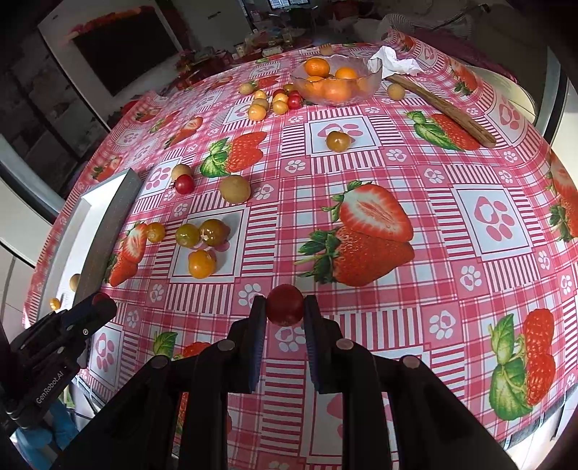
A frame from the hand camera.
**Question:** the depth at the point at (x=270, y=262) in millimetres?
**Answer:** 161 mm.

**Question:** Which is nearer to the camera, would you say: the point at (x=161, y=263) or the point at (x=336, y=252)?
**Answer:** the point at (x=336, y=252)

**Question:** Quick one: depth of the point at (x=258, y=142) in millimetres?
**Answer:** 240 mm, roughly.

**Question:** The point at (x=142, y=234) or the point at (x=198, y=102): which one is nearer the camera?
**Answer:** The point at (x=142, y=234) is in front.

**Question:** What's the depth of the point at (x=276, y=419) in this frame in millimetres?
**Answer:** 106 mm from the camera.

